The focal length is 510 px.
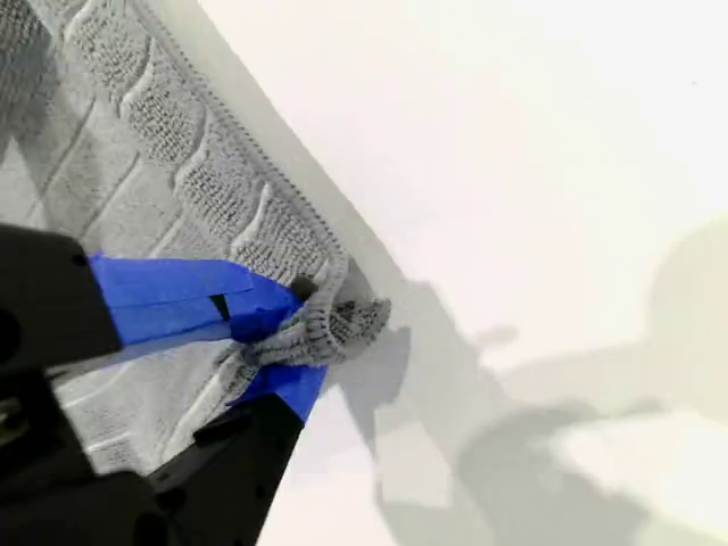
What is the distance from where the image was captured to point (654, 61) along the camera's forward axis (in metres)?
0.113

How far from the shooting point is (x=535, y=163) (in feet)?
0.427

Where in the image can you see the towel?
(137,147)

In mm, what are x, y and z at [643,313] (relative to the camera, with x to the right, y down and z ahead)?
(68, 10, 128)

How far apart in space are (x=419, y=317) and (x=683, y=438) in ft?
0.246

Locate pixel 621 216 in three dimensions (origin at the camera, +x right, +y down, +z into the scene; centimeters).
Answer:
(6.1, -1.3, 12.4)

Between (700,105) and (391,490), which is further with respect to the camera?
(391,490)

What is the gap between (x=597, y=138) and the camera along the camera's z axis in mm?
122

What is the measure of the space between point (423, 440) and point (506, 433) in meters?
0.028

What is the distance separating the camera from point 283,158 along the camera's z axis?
0.541 ft

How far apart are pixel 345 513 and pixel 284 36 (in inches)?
6.47

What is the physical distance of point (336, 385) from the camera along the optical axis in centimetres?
17.8

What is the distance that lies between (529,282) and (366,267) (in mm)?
49

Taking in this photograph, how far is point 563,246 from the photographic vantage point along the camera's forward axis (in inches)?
5.21

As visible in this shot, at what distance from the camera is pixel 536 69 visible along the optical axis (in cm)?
12.4

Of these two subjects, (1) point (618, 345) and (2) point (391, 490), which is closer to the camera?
(1) point (618, 345)

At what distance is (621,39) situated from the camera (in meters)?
0.114

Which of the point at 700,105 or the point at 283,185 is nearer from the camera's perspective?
the point at 700,105
